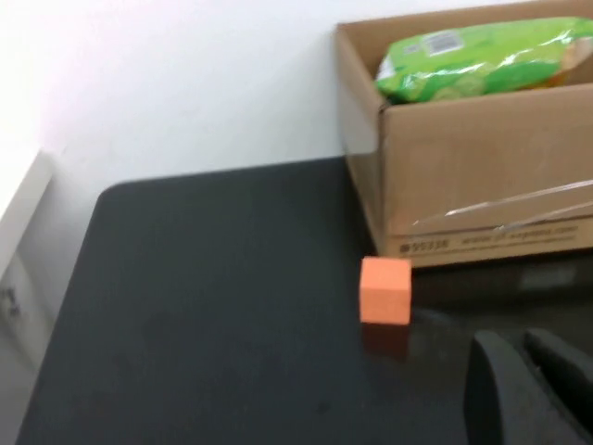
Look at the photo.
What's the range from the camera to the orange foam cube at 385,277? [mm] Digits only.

426

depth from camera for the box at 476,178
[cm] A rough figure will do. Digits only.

43

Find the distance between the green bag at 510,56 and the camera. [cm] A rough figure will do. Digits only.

49

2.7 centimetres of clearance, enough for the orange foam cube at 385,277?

No.

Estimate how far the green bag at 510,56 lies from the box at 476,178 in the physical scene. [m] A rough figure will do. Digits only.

0.14

